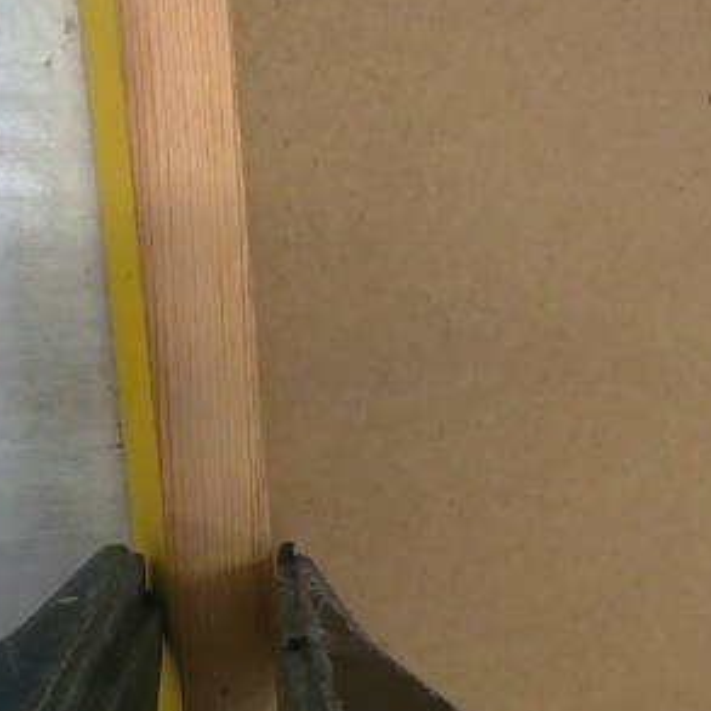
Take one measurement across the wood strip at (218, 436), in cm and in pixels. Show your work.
True size ≈ 1.4 cm
Edge pixels: (161, 441), (261, 433)
Size in the image = sqrt((261 - 161)^2 + (441 - 433)^2) = 100 px
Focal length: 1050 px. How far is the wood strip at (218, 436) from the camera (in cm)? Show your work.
Distance = focal length * true size / size in the image = 1050 * 1.4 / 100 = 14.7 cm
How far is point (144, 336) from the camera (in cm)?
13.9
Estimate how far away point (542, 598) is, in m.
0.173
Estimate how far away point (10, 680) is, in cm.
9.3
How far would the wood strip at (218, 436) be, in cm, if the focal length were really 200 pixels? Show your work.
Distance = focal length * true size / size in the image = 200 * 1.4 / 100 = 2.8 cm
